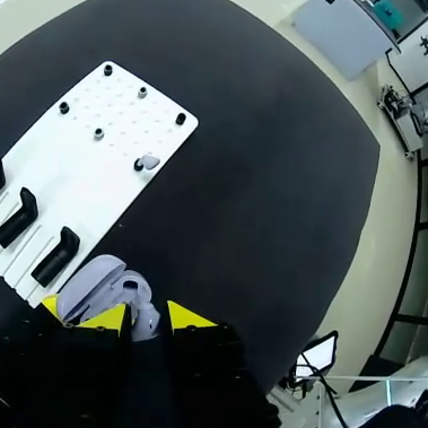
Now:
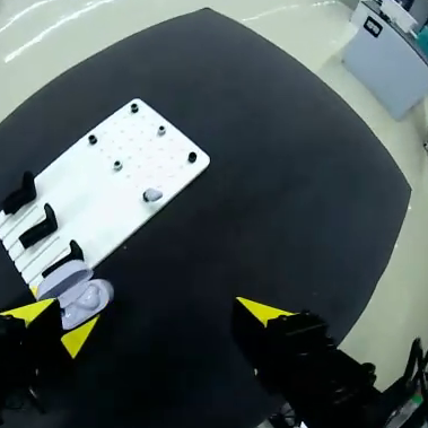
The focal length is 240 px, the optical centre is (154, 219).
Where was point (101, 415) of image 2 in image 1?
[129, 411]
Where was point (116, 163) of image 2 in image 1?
[97, 131]
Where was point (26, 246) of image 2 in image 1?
[5, 244]
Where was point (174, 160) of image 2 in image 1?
[161, 124]
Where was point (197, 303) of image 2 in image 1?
[207, 271]
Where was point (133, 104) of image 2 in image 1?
[106, 66]
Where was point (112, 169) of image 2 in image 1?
[92, 139]
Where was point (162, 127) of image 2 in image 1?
[142, 88]
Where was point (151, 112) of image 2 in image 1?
[127, 74]
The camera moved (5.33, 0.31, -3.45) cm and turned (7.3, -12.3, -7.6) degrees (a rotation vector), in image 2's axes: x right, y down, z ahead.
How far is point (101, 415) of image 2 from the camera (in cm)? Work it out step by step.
In image 1: (129, 411)
Lens distortion: too large to triangulate
Estimated depth ≈ 23.6 cm
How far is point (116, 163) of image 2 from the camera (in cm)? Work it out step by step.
In image 1: (97, 131)
Lens distortion: too large to triangulate
Estimated depth ≈ 30.8 cm
